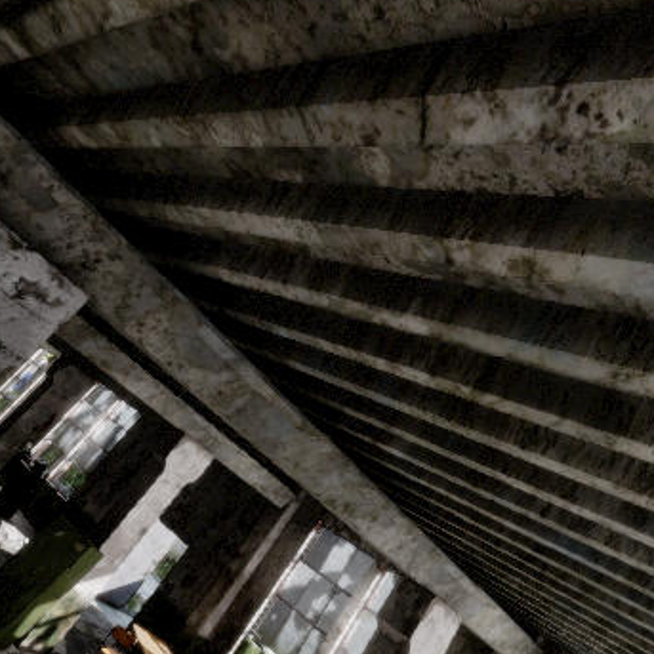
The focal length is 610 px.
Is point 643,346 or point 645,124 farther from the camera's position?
point 643,346

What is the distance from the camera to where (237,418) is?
16.3ft

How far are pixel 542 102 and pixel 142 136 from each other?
7.02 ft

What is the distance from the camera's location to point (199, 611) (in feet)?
42.5

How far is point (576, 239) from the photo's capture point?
1.61 m

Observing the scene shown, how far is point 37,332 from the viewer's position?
3.85m

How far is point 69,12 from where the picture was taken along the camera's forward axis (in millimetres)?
2391

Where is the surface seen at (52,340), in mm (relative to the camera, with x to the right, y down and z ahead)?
(-6431, 288, 15900)

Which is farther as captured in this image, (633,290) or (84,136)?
(84,136)

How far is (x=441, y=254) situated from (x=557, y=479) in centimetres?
199

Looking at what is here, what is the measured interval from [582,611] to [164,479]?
7.80m

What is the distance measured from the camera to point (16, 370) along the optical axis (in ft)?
86.0

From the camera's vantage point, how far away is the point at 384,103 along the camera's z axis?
163 centimetres

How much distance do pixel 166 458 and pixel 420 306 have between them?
31.7ft

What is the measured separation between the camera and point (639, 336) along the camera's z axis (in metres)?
1.88

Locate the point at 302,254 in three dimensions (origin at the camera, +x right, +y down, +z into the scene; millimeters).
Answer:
(-109, -392, 3318)

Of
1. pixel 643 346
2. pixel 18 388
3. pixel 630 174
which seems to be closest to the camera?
pixel 630 174

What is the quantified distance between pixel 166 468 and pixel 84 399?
11.7 m

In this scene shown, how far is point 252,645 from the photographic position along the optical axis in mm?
10002

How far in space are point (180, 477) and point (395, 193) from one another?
408 inches

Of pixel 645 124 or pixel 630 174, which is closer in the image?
pixel 645 124

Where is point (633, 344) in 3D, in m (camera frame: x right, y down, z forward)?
(1.02, 0.06, 1.88)

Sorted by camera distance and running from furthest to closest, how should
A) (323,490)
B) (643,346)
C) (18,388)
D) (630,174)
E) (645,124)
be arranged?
(18,388) → (323,490) → (643,346) → (630,174) → (645,124)
